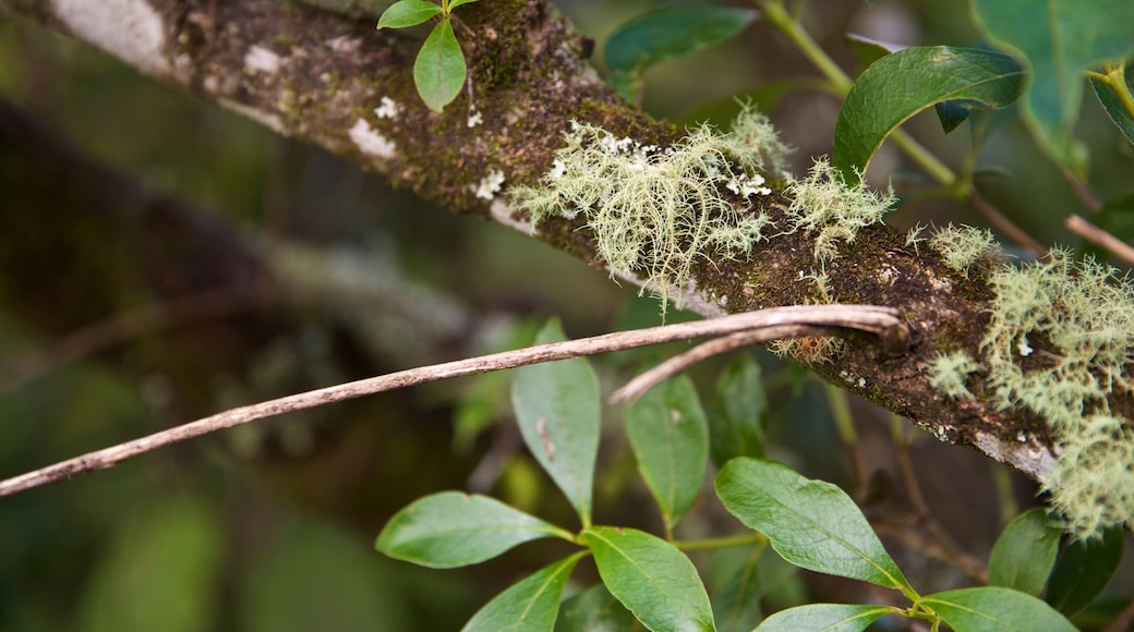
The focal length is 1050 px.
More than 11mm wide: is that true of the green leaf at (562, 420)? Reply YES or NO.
YES
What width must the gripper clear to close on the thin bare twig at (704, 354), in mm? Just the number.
4
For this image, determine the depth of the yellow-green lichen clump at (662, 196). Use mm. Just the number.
271
